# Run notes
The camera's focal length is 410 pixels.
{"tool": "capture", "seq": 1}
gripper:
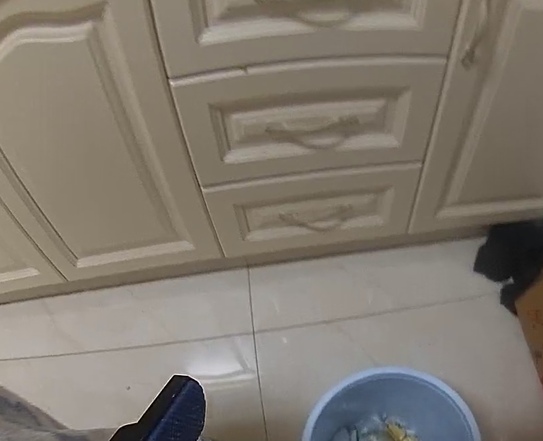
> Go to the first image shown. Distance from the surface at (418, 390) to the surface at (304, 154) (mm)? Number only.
405
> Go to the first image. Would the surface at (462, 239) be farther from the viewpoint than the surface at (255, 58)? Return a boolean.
True
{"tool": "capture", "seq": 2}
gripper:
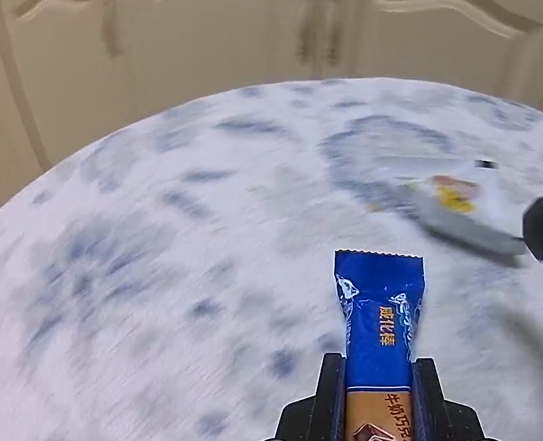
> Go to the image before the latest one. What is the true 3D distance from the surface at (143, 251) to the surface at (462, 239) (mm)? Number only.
713
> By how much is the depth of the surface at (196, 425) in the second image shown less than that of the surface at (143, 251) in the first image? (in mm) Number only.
689
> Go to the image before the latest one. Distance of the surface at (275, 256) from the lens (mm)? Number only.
921
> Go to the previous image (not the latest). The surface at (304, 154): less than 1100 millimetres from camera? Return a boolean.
True
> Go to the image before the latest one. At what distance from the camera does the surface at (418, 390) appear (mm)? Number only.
569
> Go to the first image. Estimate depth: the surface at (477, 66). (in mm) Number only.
540
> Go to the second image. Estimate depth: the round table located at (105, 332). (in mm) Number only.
176
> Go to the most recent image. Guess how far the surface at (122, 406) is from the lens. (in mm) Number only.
153
